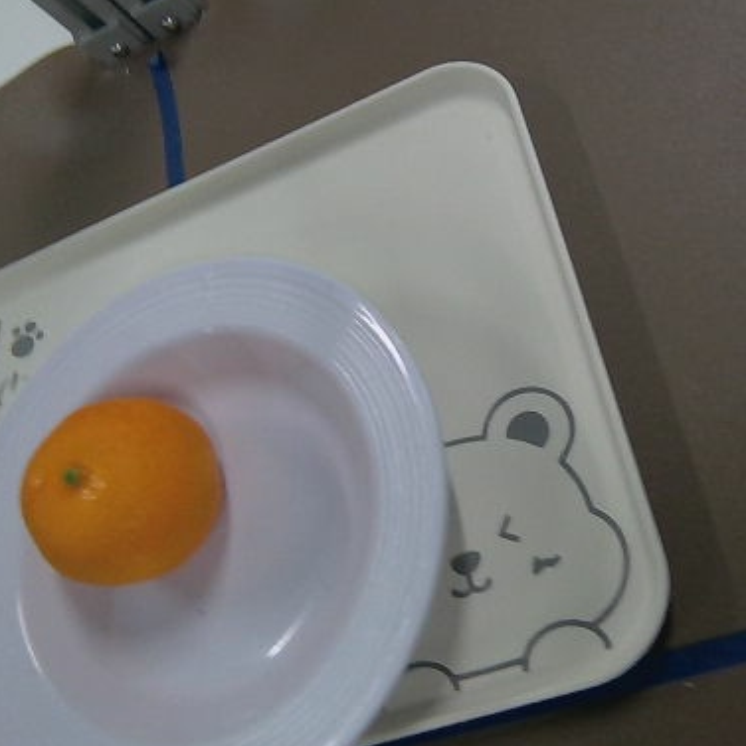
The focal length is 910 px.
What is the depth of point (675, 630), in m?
0.306
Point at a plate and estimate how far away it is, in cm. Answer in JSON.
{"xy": [200, 689], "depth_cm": 35.0}
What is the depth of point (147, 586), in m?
0.373
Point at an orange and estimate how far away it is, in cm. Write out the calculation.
Location: (121, 491)
Edges: (122, 398), (122, 582)
Size in pixels = 582 - 398 = 184 px
Physical size: about 7.2 cm
Distance from the camera = focal length * physical size / size in pixels = 910 * 7.2 / 184 = 35.6 cm
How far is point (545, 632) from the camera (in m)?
0.319
